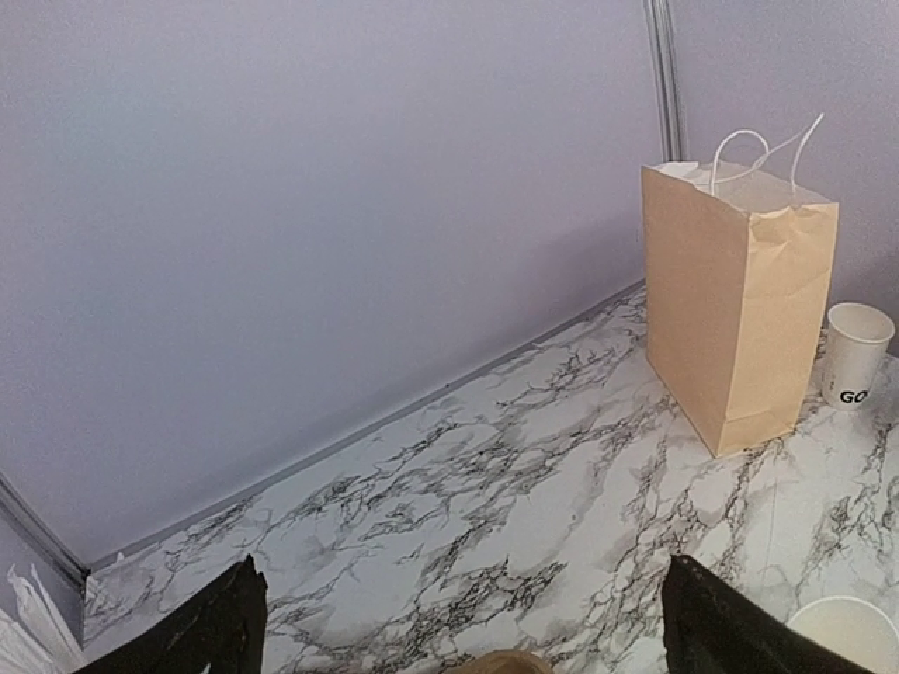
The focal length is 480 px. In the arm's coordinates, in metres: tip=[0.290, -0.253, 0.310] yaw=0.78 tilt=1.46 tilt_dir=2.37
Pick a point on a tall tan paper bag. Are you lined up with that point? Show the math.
Tall tan paper bag: at (740, 242)
Spot straight below the gripper: below the picture
Error right in the picture ≈ 0.227 m
Error up in the picture ≈ 0.288 m
Picture right, in the arm's axes = (cos(yaw), sin(yaw)) = (cos(0.78), sin(0.78)) = (0.711, 0.703)
Picture up, in the arm's axes = (-sin(yaw), cos(yaw)) = (-0.703, 0.711)
Move = error right × picture right + error up × picture up = 0.227 × (0.711, 0.703) + 0.288 × (-0.703, 0.711) = (-0.041, 0.364) m
Goal = tip + move = (0.290, -0.253) + (-0.041, 0.364) = (0.249, 0.111) m
Distance to move = √((-0.041)² + 0.364²) = 0.366 m
Lined up (within 0.02 m)? 0.366 ≥ 0.02, so no
